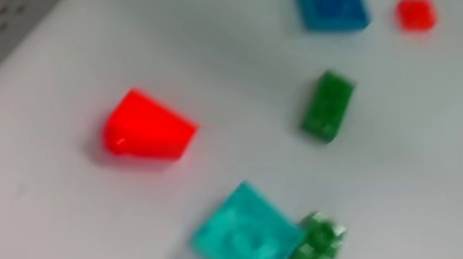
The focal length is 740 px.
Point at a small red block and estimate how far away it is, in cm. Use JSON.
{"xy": [141, 130], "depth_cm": 28.8}
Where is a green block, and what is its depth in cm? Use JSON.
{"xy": [327, 109], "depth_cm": 32.8}
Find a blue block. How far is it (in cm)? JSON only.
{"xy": [246, 241], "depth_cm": 28.2}
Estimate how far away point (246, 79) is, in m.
0.335
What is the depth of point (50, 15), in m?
0.322
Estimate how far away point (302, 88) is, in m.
0.341
